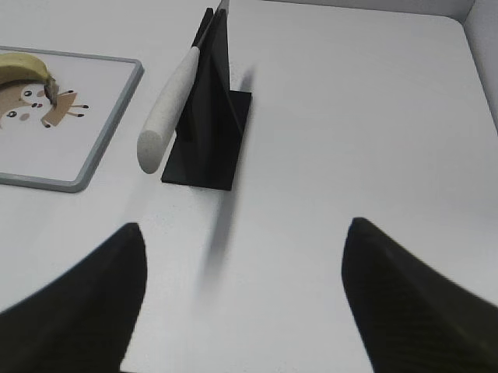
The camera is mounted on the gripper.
the white handle measured width	0.8 inches
the white handle depth	10.7 inches
